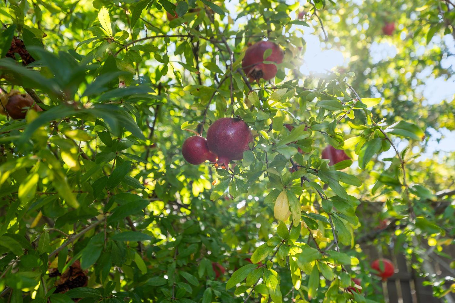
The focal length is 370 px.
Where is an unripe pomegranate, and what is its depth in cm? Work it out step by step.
Pixel: (229, 139)
Edges: (219, 164), (236, 118)
Span in the image = sqrt((236 - 219)^2 + (164 - 118)^2) = 49 px
Real span ≈ 8.7 cm
Depth = focal length * real span / span in the image = 370 * 8.7 / 49 = 65.7 cm
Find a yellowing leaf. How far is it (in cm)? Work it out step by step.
Pixel: (281, 206)
Edges: (280, 219), (283, 190)
Span in the image = sqrt((283 - 280)^2 + (219 - 190)^2) = 29 px
Real span ≈ 4.5 cm
Depth = focal length * real span / span in the image = 370 * 4.5 / 29 = 57.4 cm
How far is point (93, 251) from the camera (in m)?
0.475
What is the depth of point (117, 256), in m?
0.538
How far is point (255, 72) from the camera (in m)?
0.932
